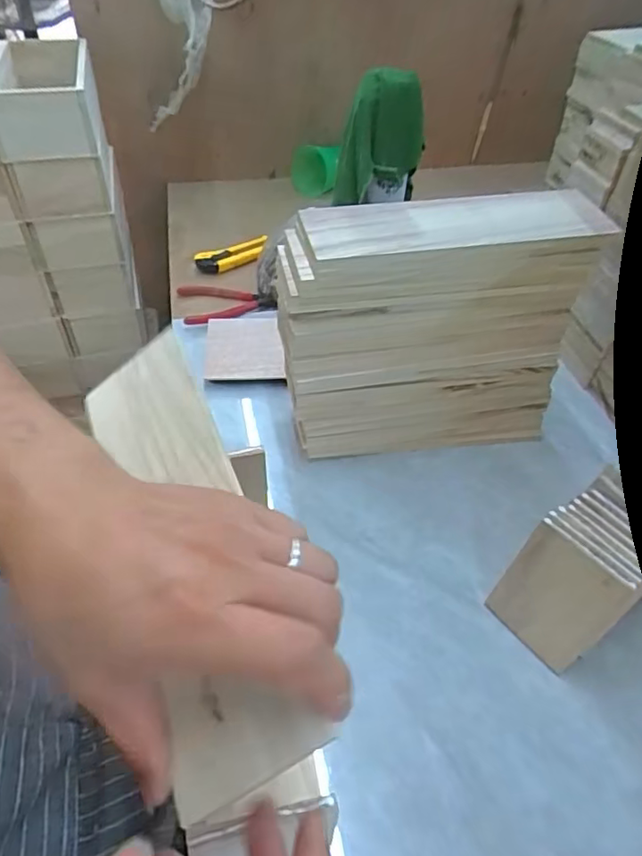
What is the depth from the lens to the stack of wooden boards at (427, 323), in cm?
52.8
